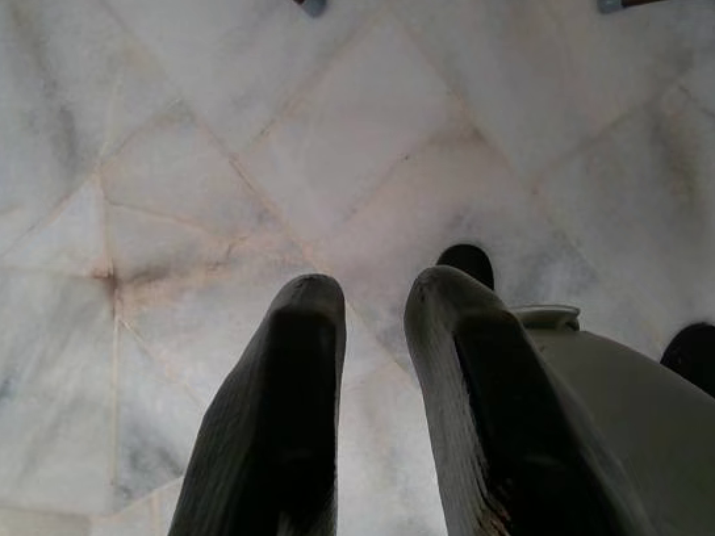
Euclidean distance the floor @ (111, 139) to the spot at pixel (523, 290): 0.549 m.
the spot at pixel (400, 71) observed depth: 0.635 m.
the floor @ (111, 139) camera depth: 0.672 m.
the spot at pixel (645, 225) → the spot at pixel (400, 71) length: 0.338 m.
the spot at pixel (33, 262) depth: 0.693 m.
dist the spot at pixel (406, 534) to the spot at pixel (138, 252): 0.488 m.
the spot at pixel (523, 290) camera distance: 0.642 m.
